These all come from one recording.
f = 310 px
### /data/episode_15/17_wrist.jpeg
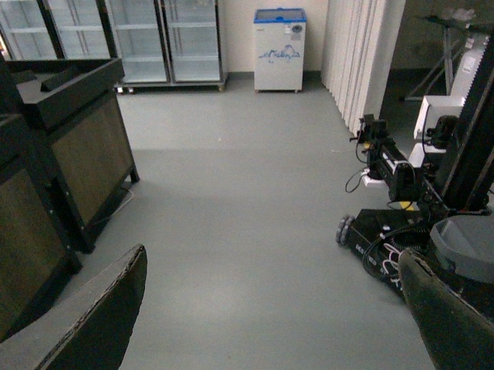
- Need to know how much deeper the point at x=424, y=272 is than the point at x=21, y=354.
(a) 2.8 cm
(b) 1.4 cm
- (a)
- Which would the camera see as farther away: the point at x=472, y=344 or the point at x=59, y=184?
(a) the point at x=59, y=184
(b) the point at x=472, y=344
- (a)
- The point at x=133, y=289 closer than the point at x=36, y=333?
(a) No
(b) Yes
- (a)
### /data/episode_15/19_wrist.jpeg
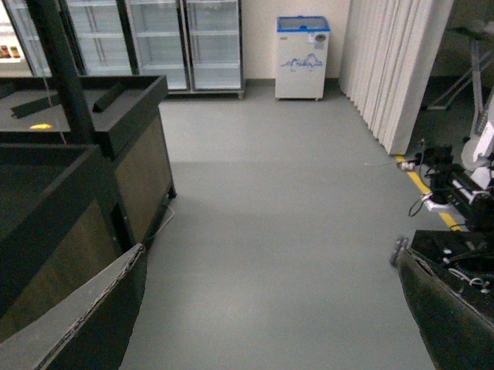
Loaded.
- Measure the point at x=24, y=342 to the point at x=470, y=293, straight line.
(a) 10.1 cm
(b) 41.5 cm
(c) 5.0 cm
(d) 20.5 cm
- (a)
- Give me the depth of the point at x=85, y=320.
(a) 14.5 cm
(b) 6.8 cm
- (b)
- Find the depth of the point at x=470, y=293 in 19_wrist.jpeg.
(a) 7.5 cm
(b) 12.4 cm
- (a)
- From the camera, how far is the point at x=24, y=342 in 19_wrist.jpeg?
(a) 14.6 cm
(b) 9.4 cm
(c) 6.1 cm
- (c)
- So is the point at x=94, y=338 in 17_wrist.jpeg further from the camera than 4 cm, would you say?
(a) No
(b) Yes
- (b)
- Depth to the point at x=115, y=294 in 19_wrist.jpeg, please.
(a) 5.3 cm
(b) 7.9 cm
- (b)
